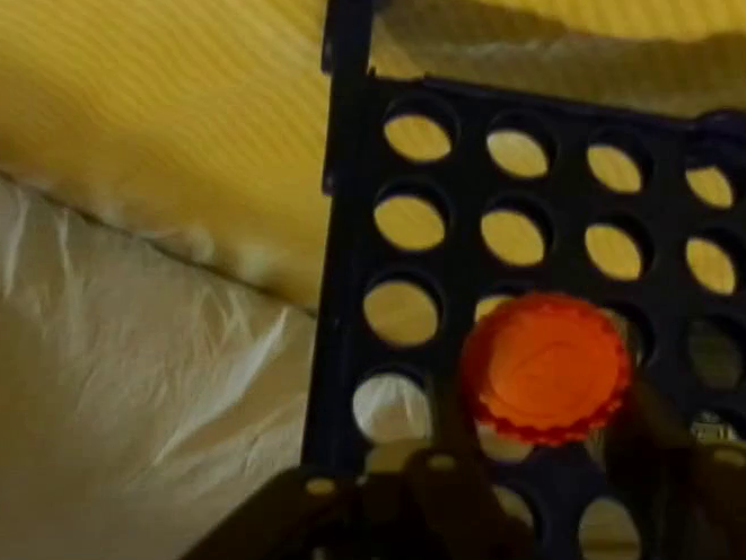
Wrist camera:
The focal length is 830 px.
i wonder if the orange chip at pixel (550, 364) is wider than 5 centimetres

no

